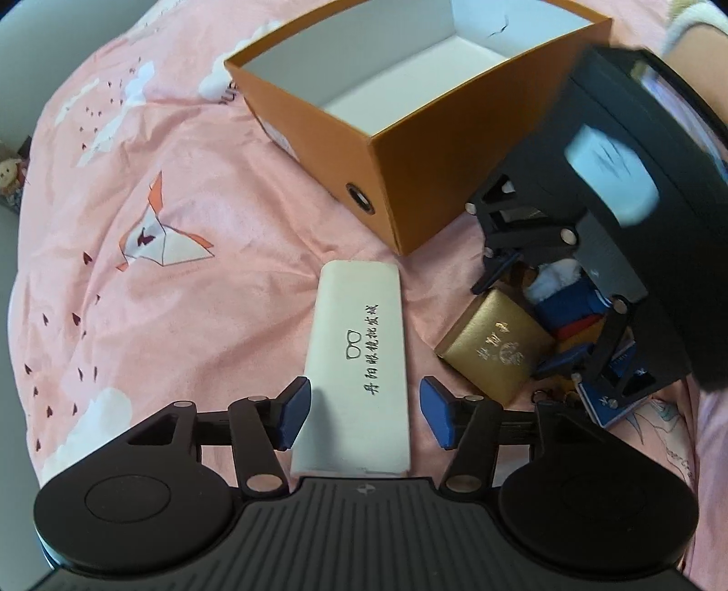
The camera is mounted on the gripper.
Please tell me whether the white case at (360,363) or the pink bedspread at (218,191) is farther from the camera. Answer in a sentence. For the white case at (360,363) versus the pink bedspread at (218,191), the deeper object is the pink bedspread.
I'd like the distance from the camera to the printed origami bird at (156,235). (Unit: inches) A rough figure will do. Answer in a sentence. The printed origami bird at (156,235) appears at a camera distance of 10 inches.
From the camera's point of view, how much farther is the point at (287,208) than the orange box at (456,150) (inches)? A rough figure will do. Answer in a sentence. The range offset of the point at (287,208) beyond the orange box at (456,150) is 4 inches.
camera to the point at (538,290) distance pls
(Unit: inches) A rough figure will do. Answer in a sentence. Seen from the camera, the point at (538,290) lies at a depth of 7 inches.
depth of the point at (507,176)
(Unit: inches) A rough figure will do. Answer in a sentence. The estimated depth of the point at (507,176) from the camera is 5 inches.
What's the distance to the point at (250,222) from the camera position (inches)? A rough figure will do. Answer in a sentence. The distance from the camera to the point at (250,222) is 10 inches.
Depth of the point at (524,391) from the viewer (inches)? A rough figure will do. Answer in a sentence. Relative to the camera, the point at (524,391) sits at a depth of 7 inches.
